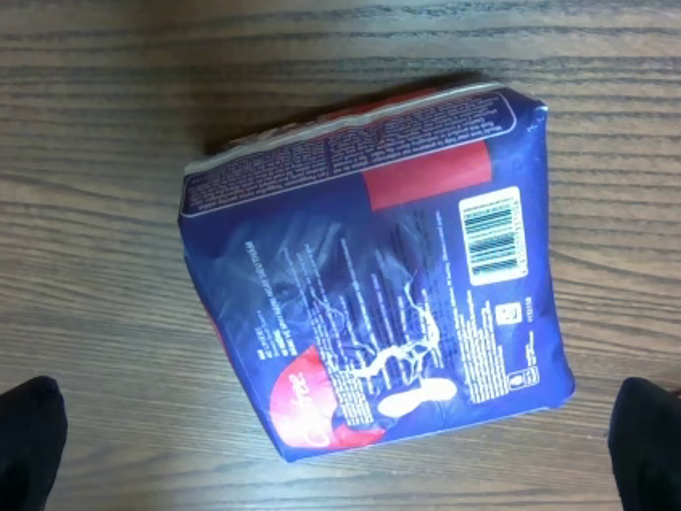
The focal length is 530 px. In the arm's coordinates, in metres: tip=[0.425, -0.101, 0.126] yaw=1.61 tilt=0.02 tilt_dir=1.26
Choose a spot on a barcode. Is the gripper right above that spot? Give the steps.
Barcode: pixel (491, 211)
Spot straight below the gripper: (319, 224)
Error right in the image ≈ 0.053 m
Error up in the image ≈ 0.004 m
Image right, in the arm's axes = (cos(yaw), sin(yaw)) = (cos(1.61), sin(1.61)) = (-0.039, 0.999)
Image up, in the arm's axes = (-sin(yaw), cos(yaw)) = (-0.999, -0.039)
Move = error right * image right + error up * image up = 0.053 * (-0.039, 0.999) + 0.004 * (-0.999, -0.039) = (-0.006, 0.053) m
New position = tip + move = (0.425, -0.101) + (-0.006, 0.053) = (0.419, -0.048) m
Length of the move = sqrt((-0.006)^2 + 0.053^2) = 0.053 m
Lined up (within 0.02 m)? 0.053 >= 0.02, so no
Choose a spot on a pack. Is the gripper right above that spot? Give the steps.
Pack: pixel (363, 220)
Spot straight below the gripper: (319, 224)
Error right in the image ≈ 0.014 m
Error up in the image ≈ 0.001 m
Image right, in the arm's axes = (cos(yaw), sin(yaw)) = (cos(1.61), sin(1.61)) = (-0.039, 0.999)
Image up, in the arm's axes = (-sin(yaw), cos(yaw)) = (-0.999, -0.039)
Move = error right * image right + error up * image up = 0.014 * (-0.039, 0.999) + 0.001 * (-0.999, -0.039) = (-0.002, 0.014) m
New position = tip + move = (0.425, -0.101) + (-0.002, 0.014) = (0.423, -0.087) m
Length of the move = sqrt((-0.002)^2 + 0.014^2) = 0.014 m
Lined up (within 0.02 m)? 0.014 < 0.02, so yes
